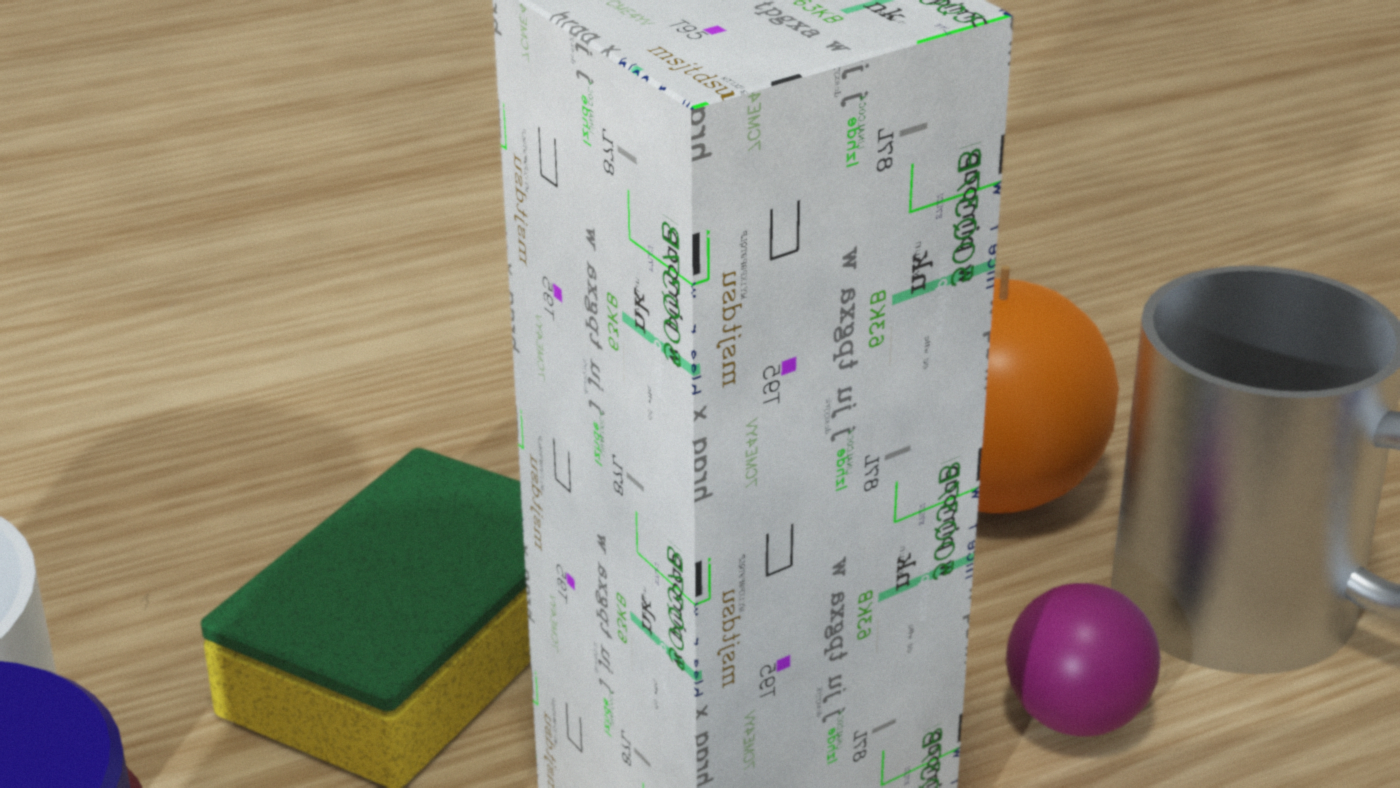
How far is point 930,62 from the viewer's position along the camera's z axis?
0.429m

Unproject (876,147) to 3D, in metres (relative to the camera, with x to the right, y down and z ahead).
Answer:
(0.034, -0.047, 0.431)

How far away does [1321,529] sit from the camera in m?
0.590

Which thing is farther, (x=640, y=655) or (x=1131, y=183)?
(x=1131, y=183)

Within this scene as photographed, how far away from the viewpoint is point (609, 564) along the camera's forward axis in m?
0.489

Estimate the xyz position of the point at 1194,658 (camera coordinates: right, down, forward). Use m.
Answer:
(0.135, 0.072, 0.616)

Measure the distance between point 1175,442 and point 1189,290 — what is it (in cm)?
5.2

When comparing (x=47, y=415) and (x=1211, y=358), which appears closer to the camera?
(x=1211, y=358)

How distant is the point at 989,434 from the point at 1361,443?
10.6 cm

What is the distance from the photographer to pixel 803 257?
0.433 metres

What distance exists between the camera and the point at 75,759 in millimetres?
401

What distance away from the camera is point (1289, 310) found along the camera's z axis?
626 mm

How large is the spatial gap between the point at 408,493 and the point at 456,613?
2.28 inches

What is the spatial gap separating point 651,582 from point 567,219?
0.259ft

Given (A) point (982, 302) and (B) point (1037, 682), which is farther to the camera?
(B) point (1037, 682)

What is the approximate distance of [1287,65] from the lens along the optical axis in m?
0.955

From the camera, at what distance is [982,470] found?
0.645 metres

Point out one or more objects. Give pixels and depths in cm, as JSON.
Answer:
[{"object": "ball", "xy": [1083, 659], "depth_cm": 56.9}]
